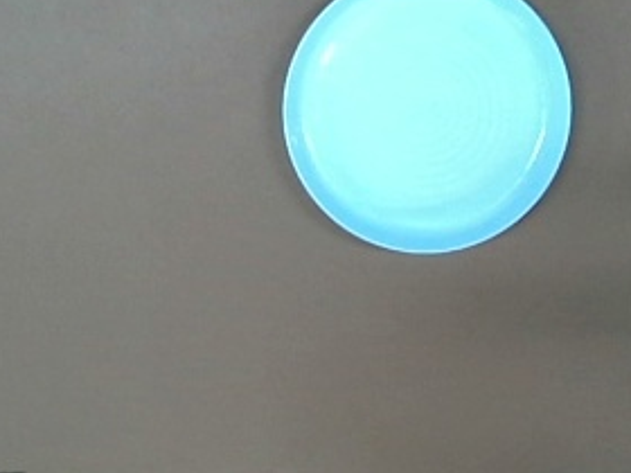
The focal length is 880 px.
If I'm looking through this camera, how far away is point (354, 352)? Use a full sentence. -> Point (354, 352) lies at roughly 61 centimetres from the camera.
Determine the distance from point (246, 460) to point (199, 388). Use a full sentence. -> From point (246, 460) to point (199, 388) it is 6 centimetres.
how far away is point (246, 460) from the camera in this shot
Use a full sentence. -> Point (246, 460) has a depth from the camera of 63 centimetres.
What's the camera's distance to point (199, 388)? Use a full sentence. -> From the look of it, point (199, 388) is 62 centimetres from the camera.
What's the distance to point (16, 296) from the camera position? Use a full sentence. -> From the lens, point (16, 296) is about 62 centimetres away.
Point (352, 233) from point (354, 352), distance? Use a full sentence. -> Measured point to point, point (352, 233) and point (354, 352) are 9 centimetres apart.
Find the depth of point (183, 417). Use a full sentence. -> Seen from the camera, point (183, 417) lies at a depth of 63 centimetres.
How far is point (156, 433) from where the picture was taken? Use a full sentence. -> The depth of point (156, 433) is 63 centimetres.
